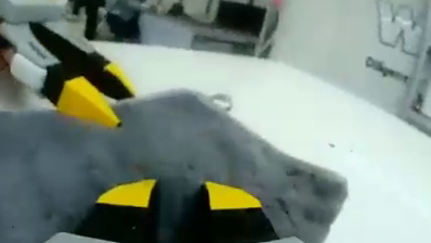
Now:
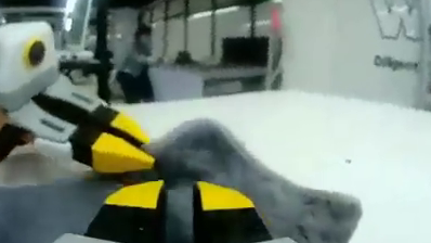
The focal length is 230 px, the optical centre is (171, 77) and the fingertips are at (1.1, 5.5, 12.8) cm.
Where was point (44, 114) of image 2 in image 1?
[34, 39]
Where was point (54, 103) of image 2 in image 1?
[49, 35]
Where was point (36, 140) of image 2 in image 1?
[16, 56]
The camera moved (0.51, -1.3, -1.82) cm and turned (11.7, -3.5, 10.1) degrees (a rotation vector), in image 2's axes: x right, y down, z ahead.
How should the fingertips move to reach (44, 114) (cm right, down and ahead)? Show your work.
In image 1: (34, 39)
Lens distortion: too large to triangulate
Estimated depth ~ 20.1 cm
Right of the camera ~ -12.6 cm
Down from the camera ~ 3.7 cm
From the fingertips = (right, down, depth) - fingertips = (-12.6, 3.7, 20.1) - (1.1, 5.5, 12.8) = (-13.7, -1.8, 7.3) cm
Would the fingertips close on that exact spot? no
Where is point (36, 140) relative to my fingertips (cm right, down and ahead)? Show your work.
In image 1: (16, 56)
Lens distortion: large, but it mostly cancels out here
Without the rotation = (16, 56) rotated by (-11.7, 3.5, -10.1) degrees = (36, 129)
Shift in y = 129 - 140 = -11 px
Pixels from centre = 129 - 77 = 52 px
Depth = (focal length * move down - pixels from centre * move ahead) / shift = (230 * (-1.3) - 52 * (-1.82)) / (-11) = (-299 - (-94.64)) / (-11) = -204.36 / (-11) = 18.6 cm
Right of the camera ~ -13.0 cm
Down from the camera ~ 6.0 cm
From the fingertips = (right, down, depth) - fingertips = (-13.0, 6.0, 18.6) - (1.1, 5.5, 12.8) = (-14.1, 0.5, 5.8) cm
Would the fingertips close on that exact spot? no
